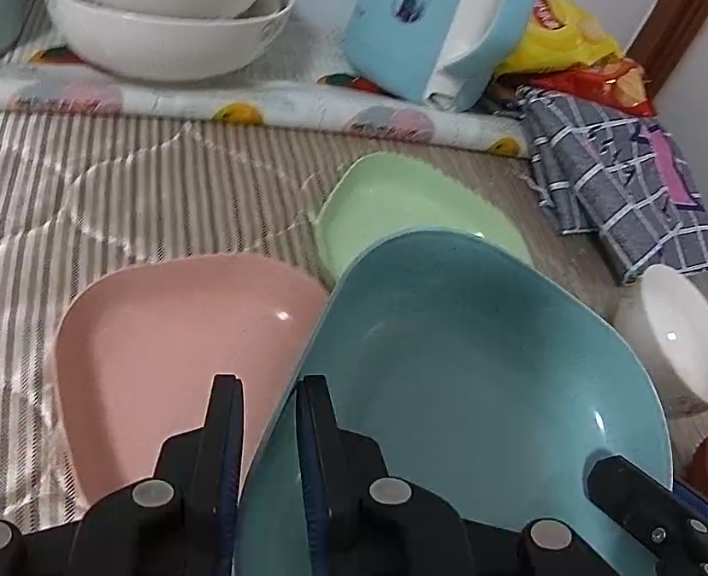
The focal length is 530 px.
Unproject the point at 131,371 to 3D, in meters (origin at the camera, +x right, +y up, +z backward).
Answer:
(-0.105, -0.041, -0.233)

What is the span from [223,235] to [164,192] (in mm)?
49

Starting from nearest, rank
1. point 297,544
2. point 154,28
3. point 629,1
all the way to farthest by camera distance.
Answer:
1. point 297,544
2. point 154,28
3. point 629,1

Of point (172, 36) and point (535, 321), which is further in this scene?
point (172, 36)

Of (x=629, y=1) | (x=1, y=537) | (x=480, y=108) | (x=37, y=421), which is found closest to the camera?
(x=1, y=537)

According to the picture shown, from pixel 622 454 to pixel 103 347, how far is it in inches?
9.12

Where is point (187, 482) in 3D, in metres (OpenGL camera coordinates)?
(-0.027, -0.034, -0.082)

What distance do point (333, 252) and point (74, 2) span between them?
0.235 metres

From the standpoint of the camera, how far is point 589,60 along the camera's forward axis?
518 mm

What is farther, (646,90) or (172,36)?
(646,90)

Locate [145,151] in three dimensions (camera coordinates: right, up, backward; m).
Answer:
(-0.137, 0.090, -0.320)

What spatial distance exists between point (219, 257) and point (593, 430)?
0.626ft

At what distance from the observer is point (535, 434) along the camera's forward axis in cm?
17.8

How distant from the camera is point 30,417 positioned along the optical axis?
0.204 m

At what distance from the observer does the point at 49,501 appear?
18.8cm

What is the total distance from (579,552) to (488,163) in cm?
43.2

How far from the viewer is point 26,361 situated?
0.216 meters

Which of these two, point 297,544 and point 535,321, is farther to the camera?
point 535,321

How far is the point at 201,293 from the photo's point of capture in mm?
259

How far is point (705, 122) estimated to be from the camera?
2.038 feet

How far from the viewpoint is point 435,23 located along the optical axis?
40.0 cm

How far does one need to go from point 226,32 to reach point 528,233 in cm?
28.6

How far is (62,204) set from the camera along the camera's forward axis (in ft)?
0.902
